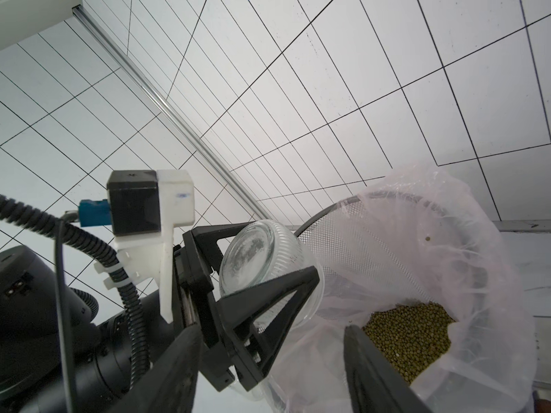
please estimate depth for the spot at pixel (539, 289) roughly 0.348m
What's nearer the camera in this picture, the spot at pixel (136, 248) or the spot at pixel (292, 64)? the spot at pixel (136, 248)
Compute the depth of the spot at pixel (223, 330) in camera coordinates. roughly 0.147m
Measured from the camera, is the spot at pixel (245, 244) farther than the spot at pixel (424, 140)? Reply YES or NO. NO
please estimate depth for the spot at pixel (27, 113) roughly 0.608m
